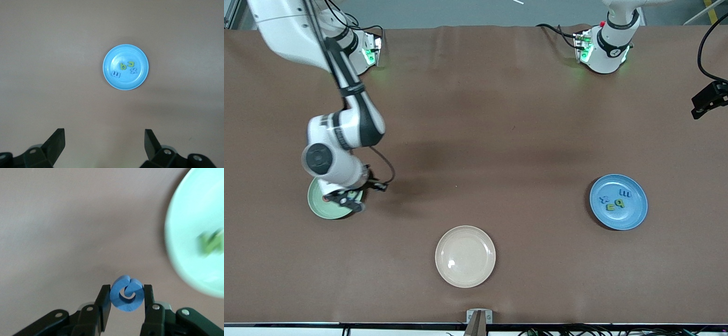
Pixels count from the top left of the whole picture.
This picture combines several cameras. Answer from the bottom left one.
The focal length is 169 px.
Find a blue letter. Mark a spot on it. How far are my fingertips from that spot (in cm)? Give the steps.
Where the fingertips would meet: at (126, 293), depth ≈ 16.4 cm
Blue letter: at (127, 293), depth ≈ 15.3 cm
Forward = object depth − fingertip depth = 15.3 − 16.4 = -1.1 cm
Right of the fingertips ≈ 0.1 cm
Down from the fingertips ≈ -0.4 cm
Total distance = √(forward² + right² + down²) = √((-1.1)² + 0.1² + (-0.4)²) = 1.2 cm
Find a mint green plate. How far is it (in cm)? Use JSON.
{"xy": [202, 227], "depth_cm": 22.4}
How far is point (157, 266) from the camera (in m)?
0.24
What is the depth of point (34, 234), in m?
0.23
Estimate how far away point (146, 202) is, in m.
0.22
